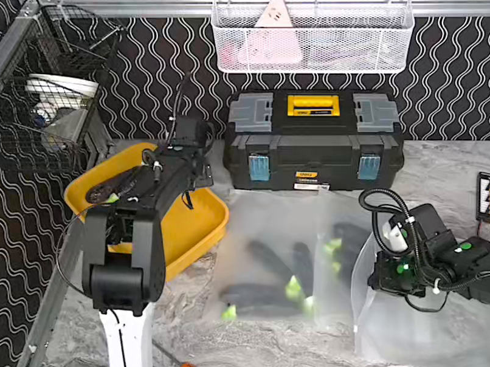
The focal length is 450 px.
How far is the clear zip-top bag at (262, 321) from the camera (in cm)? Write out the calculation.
Edge pixels: (211, 318), (313, 324)
Physical span ≈ 20.3 cm
Span in pixels = √((313 − 211)² + (324 − 318)²) = 102 px
Distance from the camera = focal length × physical span / span in pixels = 450 × 20.3 / 102 = 89.6 cm
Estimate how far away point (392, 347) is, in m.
0.88
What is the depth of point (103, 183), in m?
1.09
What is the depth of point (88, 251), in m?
0.58
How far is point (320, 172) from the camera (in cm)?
106.5
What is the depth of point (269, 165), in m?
1.02
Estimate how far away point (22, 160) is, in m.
0.91
